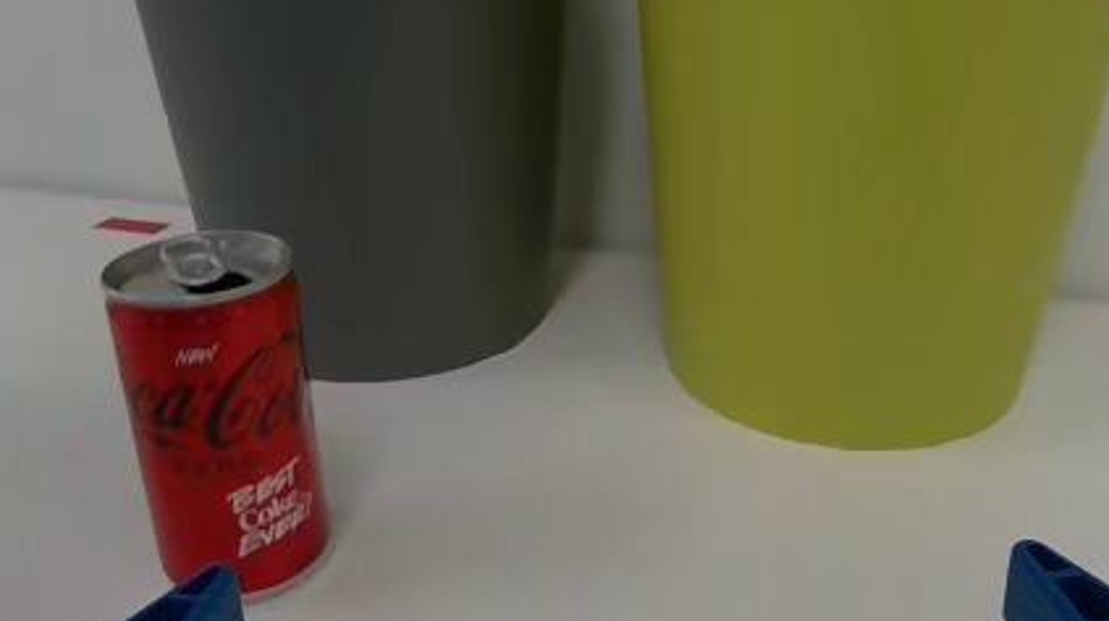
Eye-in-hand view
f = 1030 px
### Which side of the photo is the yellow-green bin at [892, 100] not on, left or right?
Left

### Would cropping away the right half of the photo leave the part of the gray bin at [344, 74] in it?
Yes

